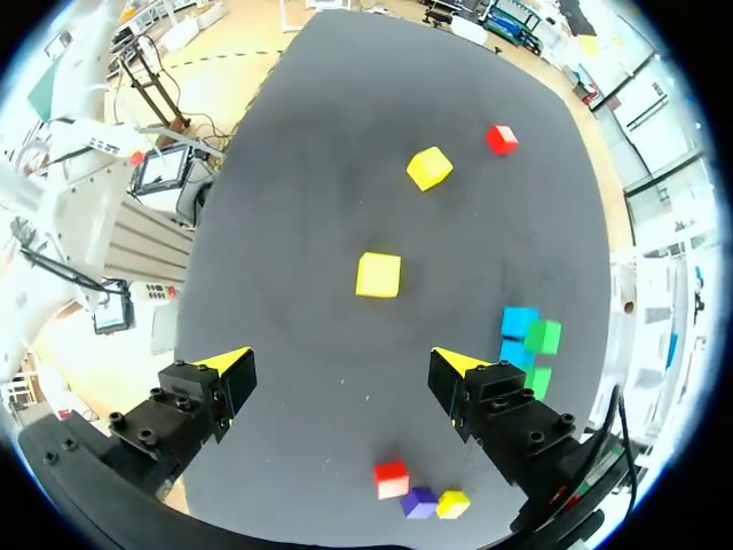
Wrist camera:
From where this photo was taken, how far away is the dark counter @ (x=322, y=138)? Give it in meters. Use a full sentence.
From the viewpoint of this photo, the dark counter @ (x=322, y=138) is 0.233 m away.
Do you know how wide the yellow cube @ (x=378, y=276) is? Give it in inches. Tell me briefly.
The yellow cube @ (x=378, y=276) has a width of 1.3 in.
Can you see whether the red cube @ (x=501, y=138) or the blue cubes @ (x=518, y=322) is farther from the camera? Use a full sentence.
Of the pair the red cube @ (x=501, y=138) and the blue cubes @ (x=518, y=322), the one farther out is the red cube.
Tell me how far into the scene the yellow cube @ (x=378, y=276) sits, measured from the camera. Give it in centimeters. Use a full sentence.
Relative to the camera, the yellow cube @ (x=378, y=276) sits at a depth of 18.5 cm.
